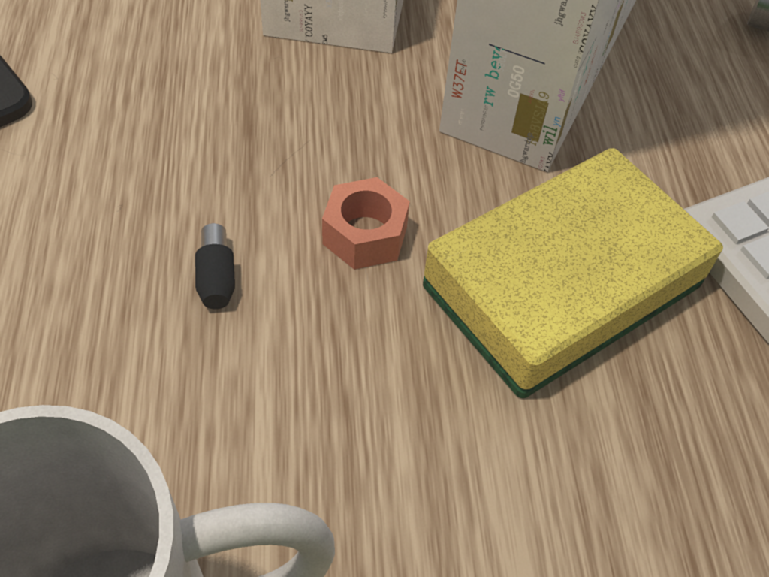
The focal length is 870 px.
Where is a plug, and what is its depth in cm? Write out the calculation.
Position in the image: (214, 267)
Opposite edges: (195, 266), (233, 266)
Size in the image = 233 - 195 = 38 px
Physical size ≈ 1.5 cm
Distance from the camera = focal length · physical size / size in the image = 870 · 1.5 / 38 = 34.3 cm
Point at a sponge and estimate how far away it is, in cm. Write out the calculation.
Position in the image: (567, 269)
Opposite edges: (461, 331), (670, 197)
Size in the image = √((670 - 461)² + (331 - 197)²) = 248 px
Physical size ≈ 10.1 cm
Distance from the camera = focal length · physical size / size in the image = 870 · 10.1 / 248 = 35.4 cm
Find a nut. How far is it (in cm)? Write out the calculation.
Position in the image: (365, 205)
Opposite edges: (351, 267), (377, 178)
Size in the image = √((377 - 351)² + (267 - 178)²) = 93 px
Physical size ≈ 4.0 cm
Distance from the camera = focal length · physical size / size in the image = 870 · 4.0 / 93 = 37.4 cm
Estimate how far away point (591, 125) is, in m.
0.412
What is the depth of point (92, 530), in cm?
26.5
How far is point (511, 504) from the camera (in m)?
0.301
